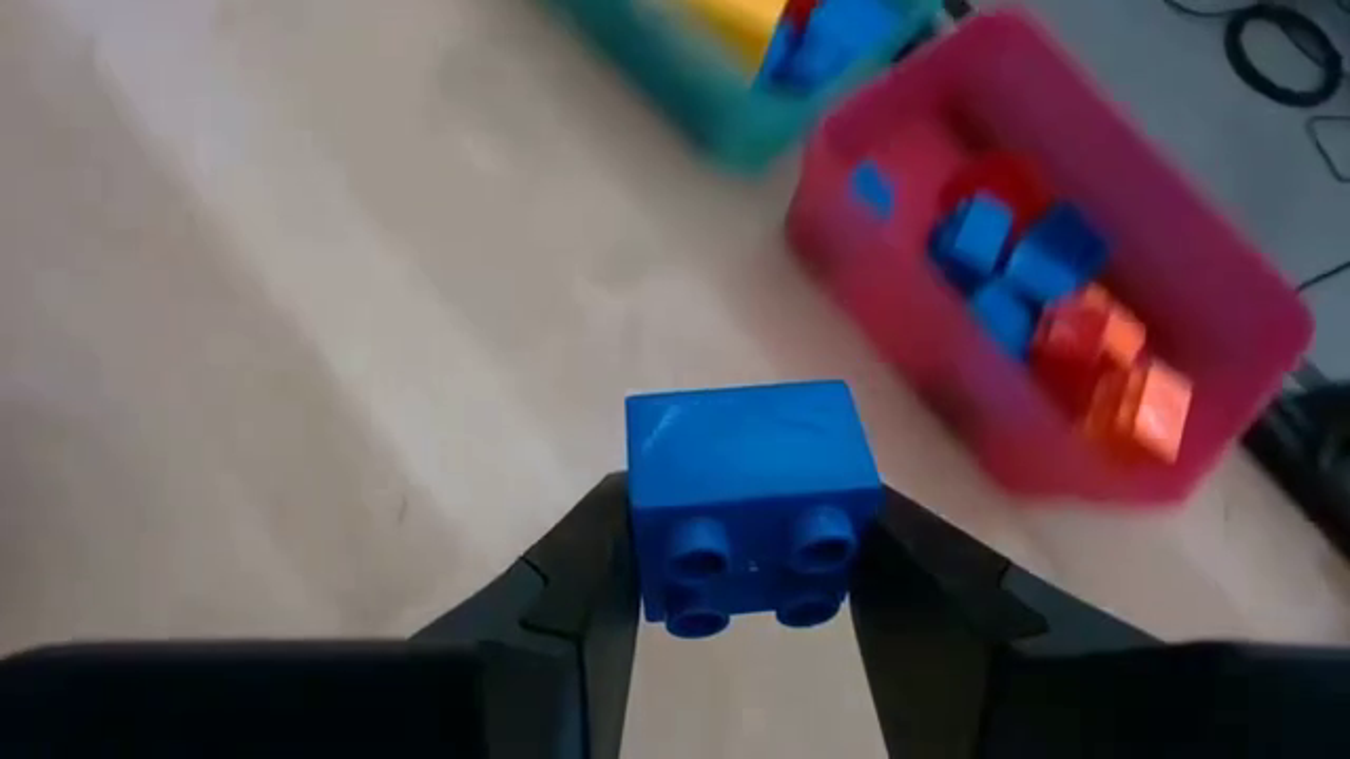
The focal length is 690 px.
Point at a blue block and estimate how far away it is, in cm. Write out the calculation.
Position in the image: (751, 466)
Opposite edges: (630, 518), (881, 499)
Apparent size = sqrt((881 - 630)^2 + (518 - 499)^2) = 252 px
True size ≈ 3.2 cm
Distance from the camera = focal length * true size / apparent size = 690 * 3.2 / 252 = 8.8 cm
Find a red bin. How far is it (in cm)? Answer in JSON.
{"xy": [986, 93], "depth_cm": 30.8}
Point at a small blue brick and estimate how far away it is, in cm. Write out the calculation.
Position in the image: (878, 186)
Opposite edges: (855, 169), (893, 206)
Apparent size = sqrt((893 - 855)^2 + (206 - 169)^2) = 53 px
True size ≈ 2.2 cm
Distance from the camera = focal length * true size / apparent size = 690 * 2.2 / 53 = 28.6 cm
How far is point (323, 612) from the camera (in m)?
0.231
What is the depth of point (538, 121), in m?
0.298
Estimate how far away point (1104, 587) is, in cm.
28.7
